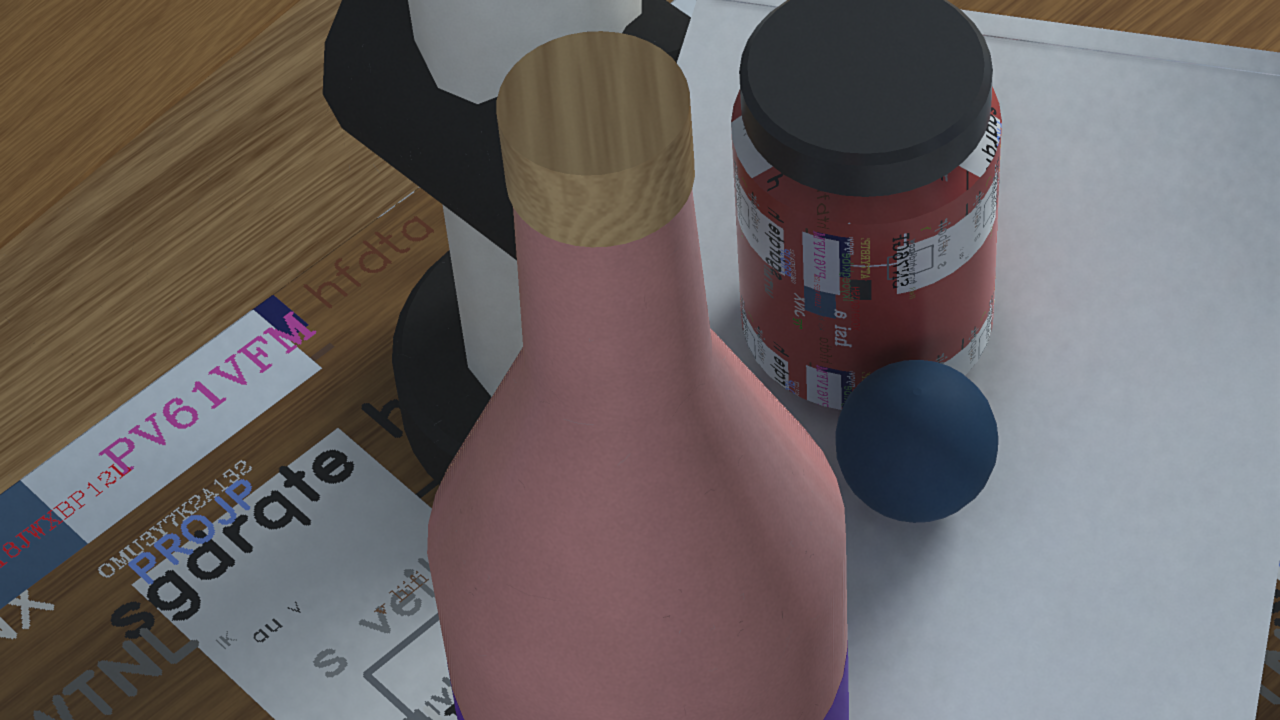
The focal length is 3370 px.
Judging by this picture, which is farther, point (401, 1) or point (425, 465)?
point (425, 465)

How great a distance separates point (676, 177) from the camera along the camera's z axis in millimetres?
521

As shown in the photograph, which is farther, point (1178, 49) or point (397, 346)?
point (397, 346)

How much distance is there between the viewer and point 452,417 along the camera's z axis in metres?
1.188

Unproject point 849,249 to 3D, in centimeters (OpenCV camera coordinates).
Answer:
(5.0, -2.6, 79.9)

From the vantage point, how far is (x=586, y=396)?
0.554 meters

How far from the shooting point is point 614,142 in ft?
1.688

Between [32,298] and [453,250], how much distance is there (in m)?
1.167

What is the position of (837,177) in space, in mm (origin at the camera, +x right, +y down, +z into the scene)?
(46, -42, 783)

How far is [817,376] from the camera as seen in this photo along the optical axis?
84.2 cm

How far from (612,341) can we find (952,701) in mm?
284

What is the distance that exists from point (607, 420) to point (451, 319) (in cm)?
66.0

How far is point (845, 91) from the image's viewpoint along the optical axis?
2.593ft

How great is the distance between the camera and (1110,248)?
0.885m

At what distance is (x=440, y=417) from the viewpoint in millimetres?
1188

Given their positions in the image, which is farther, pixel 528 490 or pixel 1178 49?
pixel 1178 49

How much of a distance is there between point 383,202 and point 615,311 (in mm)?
1769
